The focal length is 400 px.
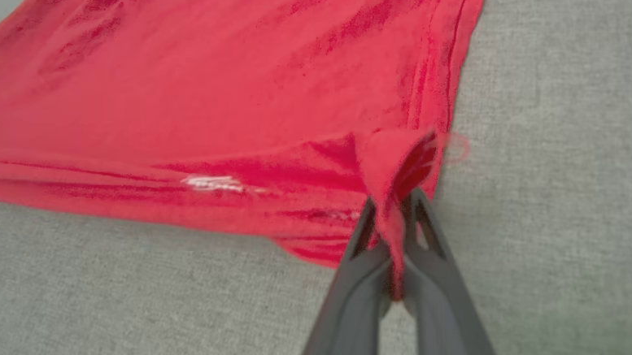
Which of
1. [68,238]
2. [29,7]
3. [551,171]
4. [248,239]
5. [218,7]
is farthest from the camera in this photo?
[29,7]

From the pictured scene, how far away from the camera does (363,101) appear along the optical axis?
173 mm

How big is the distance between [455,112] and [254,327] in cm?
11.1

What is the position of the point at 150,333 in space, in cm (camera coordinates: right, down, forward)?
(-6.2, 6.0, 16.6)

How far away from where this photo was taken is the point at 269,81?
20.2 centimetres

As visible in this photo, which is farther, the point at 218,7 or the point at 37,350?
the point at 218,7

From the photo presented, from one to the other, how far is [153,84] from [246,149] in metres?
0.09

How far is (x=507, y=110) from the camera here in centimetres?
14.7

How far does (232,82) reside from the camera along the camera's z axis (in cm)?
21.2

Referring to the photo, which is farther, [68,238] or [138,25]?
[138,25]

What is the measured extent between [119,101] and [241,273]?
0.439ft

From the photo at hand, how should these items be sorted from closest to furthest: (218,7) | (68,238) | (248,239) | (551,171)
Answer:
(551,171)
(248,239)
(68,238)
(218,7)

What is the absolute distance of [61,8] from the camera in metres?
0.33

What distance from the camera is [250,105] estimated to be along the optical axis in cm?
19.8

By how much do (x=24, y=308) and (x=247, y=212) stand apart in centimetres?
11.4

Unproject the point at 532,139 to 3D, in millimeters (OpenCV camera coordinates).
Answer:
(80, -14, 137)

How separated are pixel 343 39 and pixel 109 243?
14.1cm

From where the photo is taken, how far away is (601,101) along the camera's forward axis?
0.440 ft

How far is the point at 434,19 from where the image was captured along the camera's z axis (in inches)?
7.08

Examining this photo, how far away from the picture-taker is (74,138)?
0.23m

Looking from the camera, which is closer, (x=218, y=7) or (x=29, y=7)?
(x=218, y=7)

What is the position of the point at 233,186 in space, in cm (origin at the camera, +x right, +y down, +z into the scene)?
(-3.3, 0.4, 17.5)

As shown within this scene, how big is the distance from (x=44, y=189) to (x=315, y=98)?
0.477 ft
